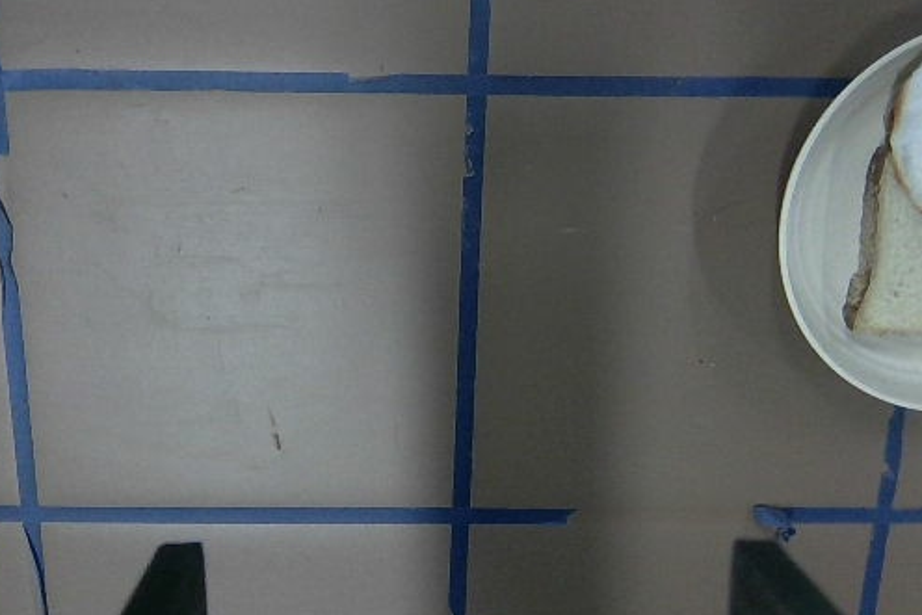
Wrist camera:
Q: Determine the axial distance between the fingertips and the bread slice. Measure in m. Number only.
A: 0.283
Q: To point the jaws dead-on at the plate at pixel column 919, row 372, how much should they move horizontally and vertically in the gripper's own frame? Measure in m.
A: right 0.265 and down 0.039
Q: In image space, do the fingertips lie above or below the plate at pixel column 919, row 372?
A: below
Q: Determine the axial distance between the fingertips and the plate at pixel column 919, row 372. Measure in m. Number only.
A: 0.297
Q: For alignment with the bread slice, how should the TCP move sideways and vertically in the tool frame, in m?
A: right 0.253 and up 0.013
